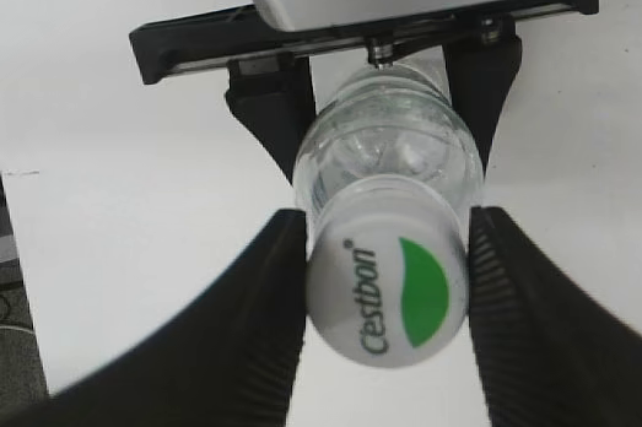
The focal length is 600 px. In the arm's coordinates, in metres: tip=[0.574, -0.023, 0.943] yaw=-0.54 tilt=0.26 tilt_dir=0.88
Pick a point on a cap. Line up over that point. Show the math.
Cap: pixel (389, 290)
Spot straight below the gripper: (389, 254)
Error right in the picture ≈ 0.000 m
Error up in the picture ≈ -0.004 m
Picture right, in the arm's axes = (cos(yaw), sin(yaw)) = (cos(-0.54), sin(-0.54)) = (0.858, -0.514)
Picture up, in the arm's axes = (-sin(yaw), cos(yaw)) = (0.514, 0.858)
Move = error right × picture right + error up × picture up = 0.000 × (0.858, -0.514) + (-0.004) × (0.514, 0.858) = (-0.002, -0.003) m
New position = tip + move = (0.574, -0.023) + (-0.002, -0.003) = (0.572, -0.026) m
Distance to move = √((-0.002)² + (-0.003)²) = 0.004 m
Lined up before moving (within 0.02 m)? 0.004 < 0.02, so yes
